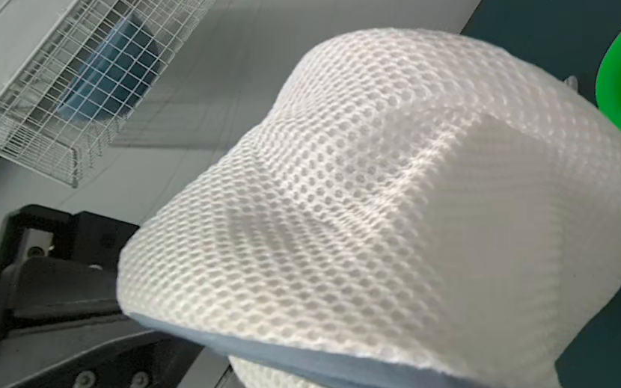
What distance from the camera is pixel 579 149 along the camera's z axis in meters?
0.135

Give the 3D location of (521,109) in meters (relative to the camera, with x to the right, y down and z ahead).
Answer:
(0.061, -0.023, 0.137)

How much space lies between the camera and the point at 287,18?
0.743m

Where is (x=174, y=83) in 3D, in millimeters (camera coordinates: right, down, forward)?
(-156, -132, 728)

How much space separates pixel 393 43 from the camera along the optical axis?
0.498 feet

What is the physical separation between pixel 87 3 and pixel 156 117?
142mm

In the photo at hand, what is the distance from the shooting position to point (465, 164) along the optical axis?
0.129m

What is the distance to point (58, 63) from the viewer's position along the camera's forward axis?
0.646m

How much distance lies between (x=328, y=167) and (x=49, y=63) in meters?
0.582

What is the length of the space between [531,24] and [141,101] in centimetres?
50.1

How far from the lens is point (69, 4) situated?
0.666 m

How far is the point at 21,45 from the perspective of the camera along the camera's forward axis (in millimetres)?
667

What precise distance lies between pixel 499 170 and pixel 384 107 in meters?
0.037

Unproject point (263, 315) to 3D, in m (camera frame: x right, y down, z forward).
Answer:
(-0.008, 0.024, 0.118)

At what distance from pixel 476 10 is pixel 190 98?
0.452 metres

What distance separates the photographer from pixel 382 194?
5.10 inches

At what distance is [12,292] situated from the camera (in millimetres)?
237
